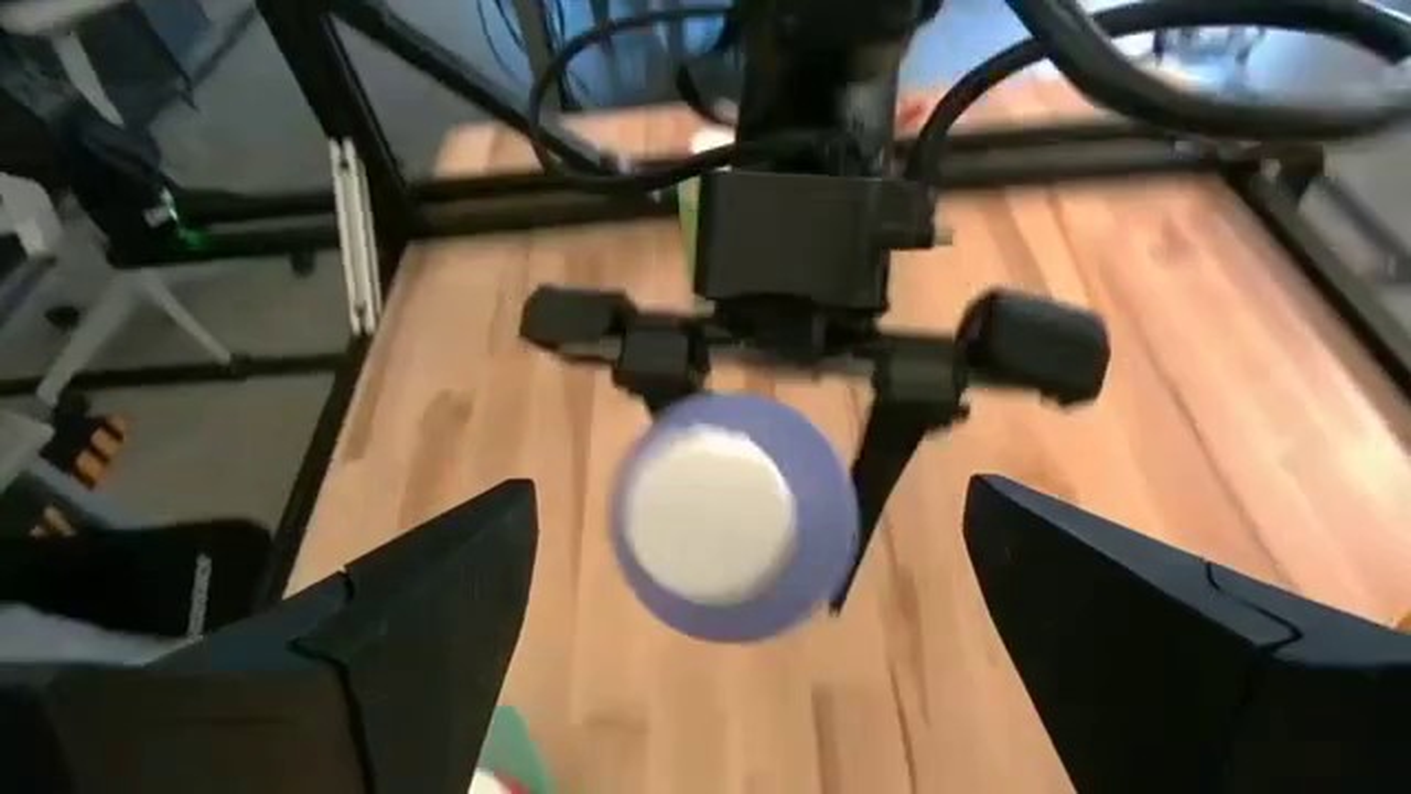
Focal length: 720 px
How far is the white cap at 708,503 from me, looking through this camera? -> About 0.11m
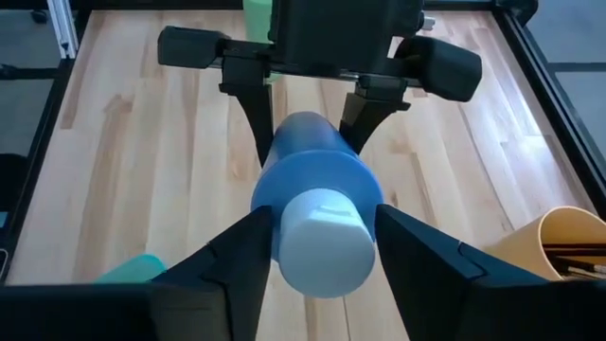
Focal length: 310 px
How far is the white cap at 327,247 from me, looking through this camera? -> About 0.09m
